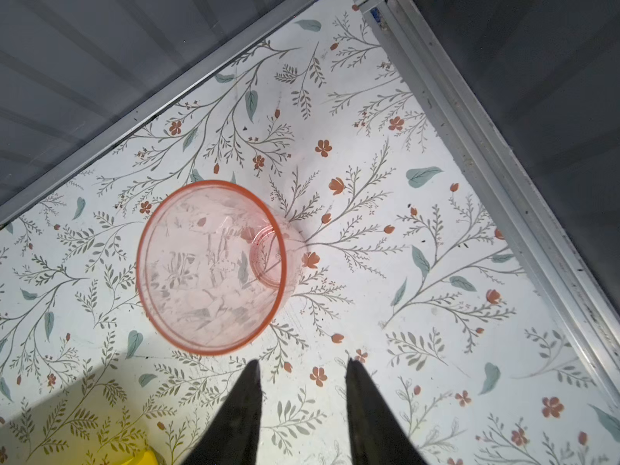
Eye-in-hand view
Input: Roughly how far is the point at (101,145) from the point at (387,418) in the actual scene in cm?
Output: Roughly 40 cm
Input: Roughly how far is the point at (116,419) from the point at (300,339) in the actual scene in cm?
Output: Roughly 23 cm
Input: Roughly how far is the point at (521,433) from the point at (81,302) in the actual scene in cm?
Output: Roughly 46 cm
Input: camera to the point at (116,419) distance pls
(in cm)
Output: Roughly 29 cm
